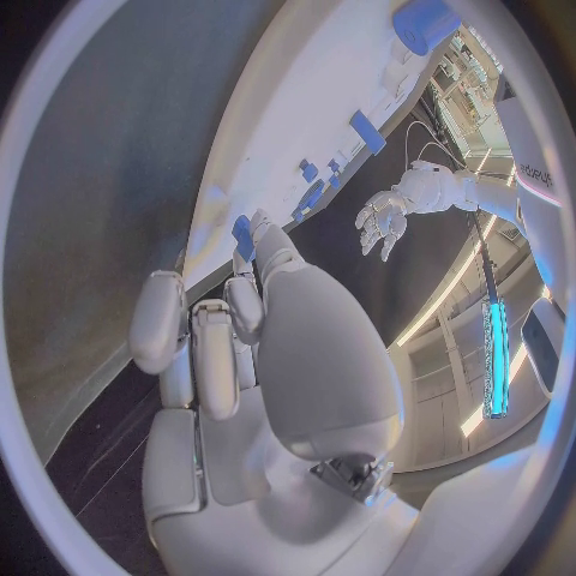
<question>Which object has the greater depth, the spot at 415,304 or the spot at 174,233?</question>
<answer>The spot at 415,304</answer>
<question>Distance of the spot at 250,174 from the lens?</question>
<answer>83 mm</answer>
<question>So how far away from us is the spot at 313,138 in this picture?</question>
<answer>103 mm</answer>
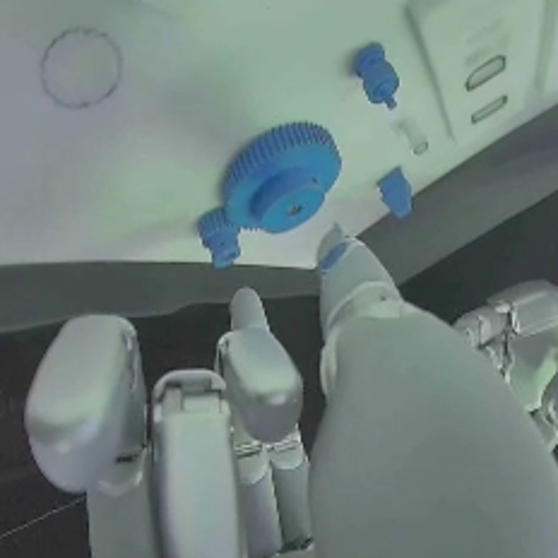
<question>Which object has the greater depth, the spot at 241,109 or the spot at 210,285?</question>
<answer>The spot at 210,285</answer>
<question>Distance of the spot at 405,145 from the lens?</question>
<answer>196 mm</answer>
<question>So how far away from us is the spot at 434,119 in this picture?</question>
<answer>177 mm</answer>
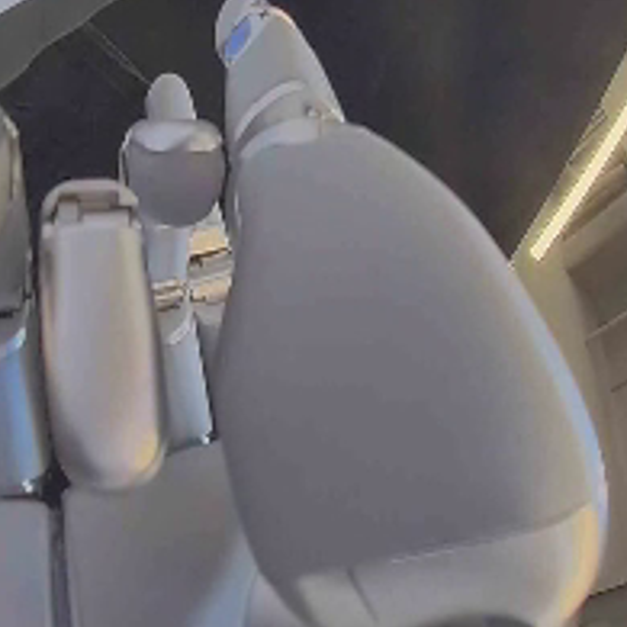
<question>Which object has the greater depth, the spot at 53,27 or the spot at 535,194?</question>
<answer>The spot at 535,194</answer>
<question>Distance of the spot at 612,432 from the lens?</question>
<answer>2584 mm</answer>
<question>So how far away from us is the spot at 618,471 in this picture?</question>
<answer>2468 mm</answer>
